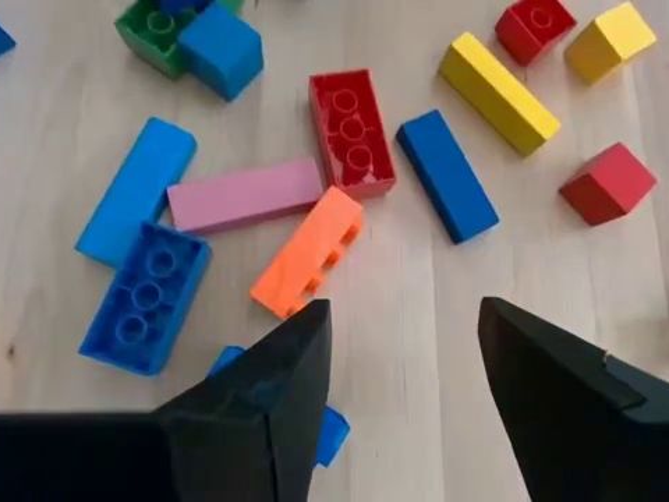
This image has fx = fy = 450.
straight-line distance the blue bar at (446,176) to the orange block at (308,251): 89mm
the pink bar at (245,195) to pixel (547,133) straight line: 164mm
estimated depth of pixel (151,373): 201mm
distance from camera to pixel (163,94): 249mm
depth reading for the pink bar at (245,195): 228mm
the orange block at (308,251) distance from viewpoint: 207mm
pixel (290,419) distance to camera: 71mm
